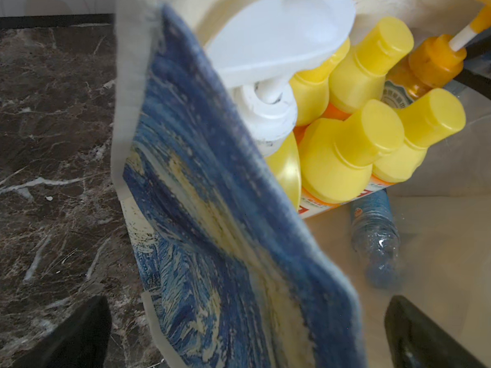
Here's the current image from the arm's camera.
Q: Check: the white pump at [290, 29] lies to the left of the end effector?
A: nope
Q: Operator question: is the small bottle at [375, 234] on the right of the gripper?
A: yep
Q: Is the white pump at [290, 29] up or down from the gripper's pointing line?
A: up
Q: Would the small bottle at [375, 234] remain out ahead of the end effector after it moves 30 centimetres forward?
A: nope
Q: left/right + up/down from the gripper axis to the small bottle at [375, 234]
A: 14.4 centimetres right, 12.7 centimetres down
